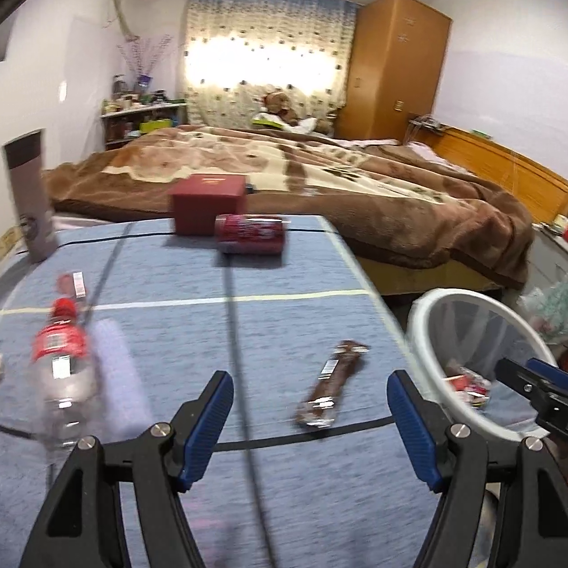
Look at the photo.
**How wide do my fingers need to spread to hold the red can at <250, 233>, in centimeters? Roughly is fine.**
Probably around 5 centimeters.

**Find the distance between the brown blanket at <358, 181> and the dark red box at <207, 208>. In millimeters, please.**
It's about 681 millimeters.

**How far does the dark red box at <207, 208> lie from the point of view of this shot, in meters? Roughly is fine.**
Roughly 0.33 meters from the viewpoint.

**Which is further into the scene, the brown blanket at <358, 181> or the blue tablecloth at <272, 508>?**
The brown blanket is the more distant one.

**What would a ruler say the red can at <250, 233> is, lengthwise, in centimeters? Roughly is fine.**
That's around 8 centimeters.

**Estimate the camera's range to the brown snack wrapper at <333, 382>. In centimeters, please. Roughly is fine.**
The camera is 21 centimeters from the brown snack wrapper at <333, 382>.

